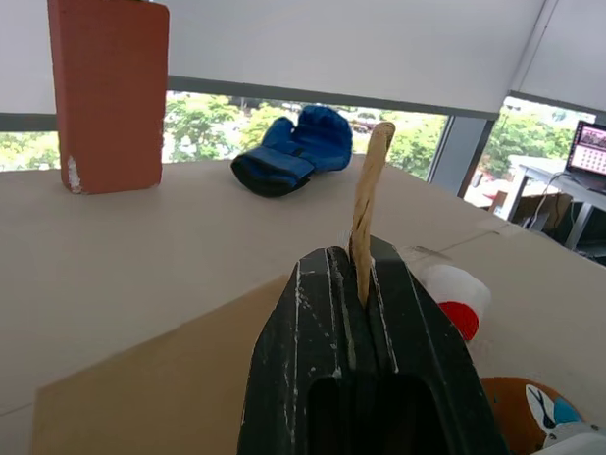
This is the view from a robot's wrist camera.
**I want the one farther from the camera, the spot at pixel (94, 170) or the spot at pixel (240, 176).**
The spot at pixel (240, 176)

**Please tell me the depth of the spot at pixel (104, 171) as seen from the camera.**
47.1 centimeters

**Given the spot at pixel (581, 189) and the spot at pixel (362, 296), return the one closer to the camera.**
The spot at pixel (362, 296)

